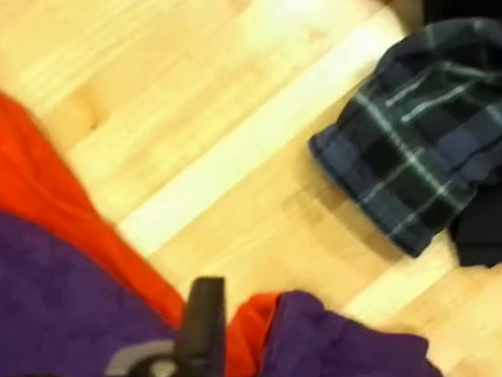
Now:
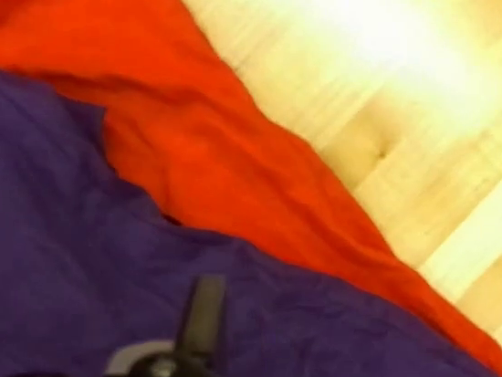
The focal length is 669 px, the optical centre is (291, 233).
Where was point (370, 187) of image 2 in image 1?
[80, 152]
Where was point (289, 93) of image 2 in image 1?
[17, 67]
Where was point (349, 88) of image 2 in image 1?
[70, 68]
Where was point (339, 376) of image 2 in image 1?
[25, 304]
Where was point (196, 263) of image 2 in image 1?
out of view
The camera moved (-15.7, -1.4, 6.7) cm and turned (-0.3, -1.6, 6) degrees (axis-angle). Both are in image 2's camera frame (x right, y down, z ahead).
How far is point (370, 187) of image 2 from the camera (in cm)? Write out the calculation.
Match in image 1: (80, 152)
Lens distortion: small
Without the rotation = (80, 152) rotated by (0.3, 1.6, -6) degrees = (93, 171)
Parallax in x = 93 - 370 = -277 px
Pixels from centre = 93 - 291 = -198 px
Depth = (focal length · move right - pixels from centre · move ahead) / parallax = (669 · (-15.7) - (-198) · 6.7) / (-277) = (-10503.3 - (-1326.6)) / (-277) = -9176.7 / (-277) = 33.1 cm
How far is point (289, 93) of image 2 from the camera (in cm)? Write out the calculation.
Match in image 1: (17, 67)
Lens distortion: small
Without the rotation = (17, 67) rotated by (0.3, 1.6, -6) degrees = (22, 93)
Parallax in x = 22 - 289 = -267 px
Pixels from centre = 22 - 291 = -269 px
Depth = (focal length · move right - pixels from centre · move ahead) / parallax = (669 · (-15.7) - (-269) · 6.7) / (-267) = (-10503.3 - (-1802.3)) / (-267) = -8701 / (-267) = 32.6 cm
